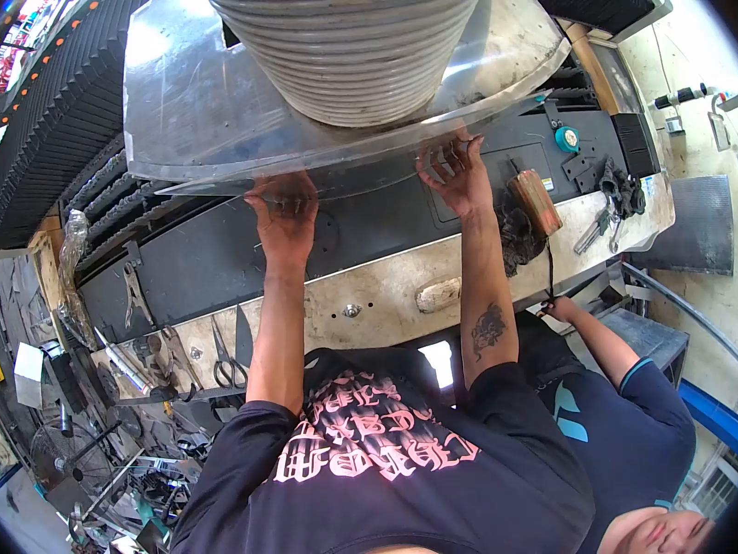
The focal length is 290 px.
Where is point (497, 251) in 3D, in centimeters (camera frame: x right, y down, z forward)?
(19.3, -3.8, 39.6)

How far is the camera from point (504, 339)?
0.377 m

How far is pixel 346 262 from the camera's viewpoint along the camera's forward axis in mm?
663

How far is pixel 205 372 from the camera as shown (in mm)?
686

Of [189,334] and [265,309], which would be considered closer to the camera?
[265,309]

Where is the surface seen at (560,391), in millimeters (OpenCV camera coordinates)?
(372, 223, 426)

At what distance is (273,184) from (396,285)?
34.9cm

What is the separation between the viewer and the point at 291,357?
15.00 inches

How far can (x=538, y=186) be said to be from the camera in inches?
23.11

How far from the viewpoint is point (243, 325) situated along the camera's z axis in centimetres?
65.6

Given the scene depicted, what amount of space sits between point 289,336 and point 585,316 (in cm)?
75.2

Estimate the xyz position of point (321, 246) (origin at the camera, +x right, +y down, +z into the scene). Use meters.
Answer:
(-0.110, -0.071, 0.649)

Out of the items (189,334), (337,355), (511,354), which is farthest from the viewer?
(189,334)

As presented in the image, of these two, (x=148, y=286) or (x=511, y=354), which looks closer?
(x=511, y=354)

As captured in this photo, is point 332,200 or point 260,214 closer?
point 260,214

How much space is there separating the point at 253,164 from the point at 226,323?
56.2 cm

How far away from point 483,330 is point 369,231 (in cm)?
36.3

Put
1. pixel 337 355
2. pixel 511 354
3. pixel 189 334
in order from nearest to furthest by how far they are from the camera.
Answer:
pixel 511 354 < pixel 337 355 < pixel 189 334

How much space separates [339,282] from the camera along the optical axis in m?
0.647

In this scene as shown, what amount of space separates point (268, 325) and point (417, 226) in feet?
1.374

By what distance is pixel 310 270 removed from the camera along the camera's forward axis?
0.659 metres

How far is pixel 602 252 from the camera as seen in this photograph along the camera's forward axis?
2.202 ft

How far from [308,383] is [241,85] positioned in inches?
21.63
